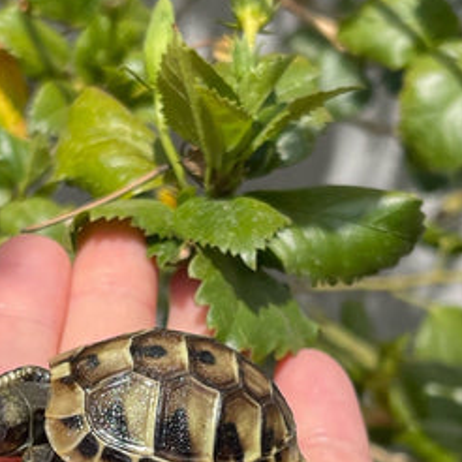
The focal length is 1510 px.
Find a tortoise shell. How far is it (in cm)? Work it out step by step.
Position in the image: (169, 423)
Endpoints: (49, 395), (301, 453)
Size in pixels = √((301 - 49)² + (453 - 395)²) = 259 px
True size ≈ 3.8 cm
Distance from the camera = focal length · true size / size in pixels = 1510 · 3.8 / 259 = 22.2 cm
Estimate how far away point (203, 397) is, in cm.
22.3
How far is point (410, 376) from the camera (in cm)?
25.1
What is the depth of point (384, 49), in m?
0.233
